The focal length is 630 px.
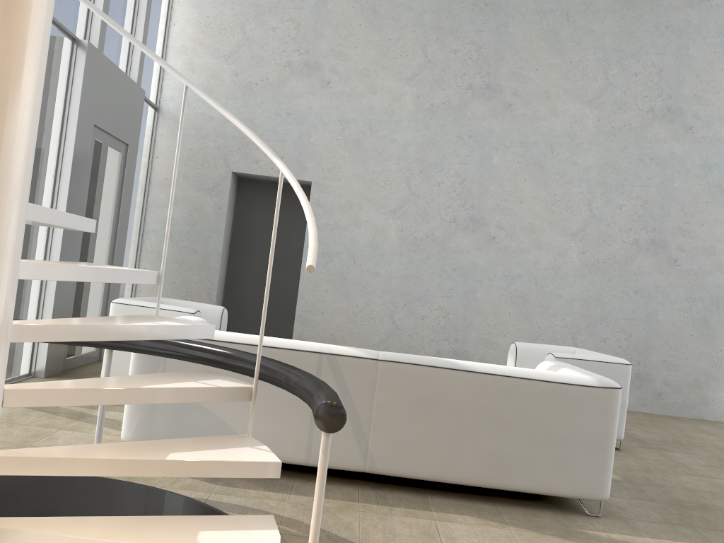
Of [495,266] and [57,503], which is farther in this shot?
[495,266]

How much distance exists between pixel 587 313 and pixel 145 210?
5.05 m

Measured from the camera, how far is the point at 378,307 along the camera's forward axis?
698 cm

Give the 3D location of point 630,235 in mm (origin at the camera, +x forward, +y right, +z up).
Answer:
(7007, 2999, 407)

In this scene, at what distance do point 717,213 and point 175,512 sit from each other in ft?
21.7

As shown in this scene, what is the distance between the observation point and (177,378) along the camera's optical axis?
97.4 inches

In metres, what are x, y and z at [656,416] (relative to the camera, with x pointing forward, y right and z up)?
(6.78, 3.18, -1.57)

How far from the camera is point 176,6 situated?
7.01 meters

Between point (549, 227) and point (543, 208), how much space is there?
217 mm

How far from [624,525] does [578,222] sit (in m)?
4.37

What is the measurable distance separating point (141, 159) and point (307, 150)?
1.78 m

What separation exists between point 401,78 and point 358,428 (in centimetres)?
483

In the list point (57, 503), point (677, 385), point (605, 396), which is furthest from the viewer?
point (677, 385)

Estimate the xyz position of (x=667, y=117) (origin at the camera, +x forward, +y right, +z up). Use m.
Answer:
(7.02, 3.42, 1.73)

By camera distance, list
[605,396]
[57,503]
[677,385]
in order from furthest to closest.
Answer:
[677,385], [605,396], [57,503]

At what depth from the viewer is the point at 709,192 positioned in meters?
7.02

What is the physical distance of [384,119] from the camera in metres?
7.01

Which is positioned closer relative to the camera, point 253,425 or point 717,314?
point 253,425

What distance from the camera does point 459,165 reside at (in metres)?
7.01

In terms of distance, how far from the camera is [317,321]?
22.9 ft

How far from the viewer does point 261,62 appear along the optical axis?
23.0 feet

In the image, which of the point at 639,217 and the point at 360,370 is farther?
the point at 639,217

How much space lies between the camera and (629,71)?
7.03 metres
